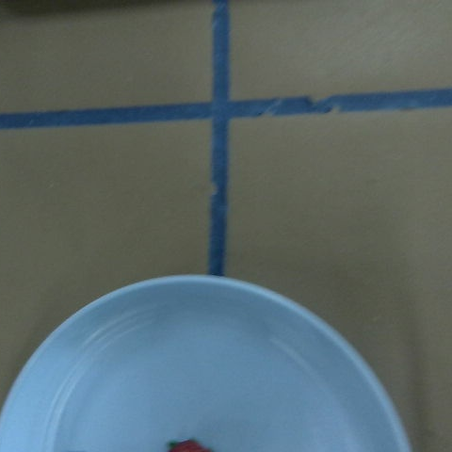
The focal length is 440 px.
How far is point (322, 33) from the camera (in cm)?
24.1
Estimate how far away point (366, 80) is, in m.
0.234
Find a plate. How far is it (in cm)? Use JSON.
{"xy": [214, 360], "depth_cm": 22.6}
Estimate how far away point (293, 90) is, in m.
0.240
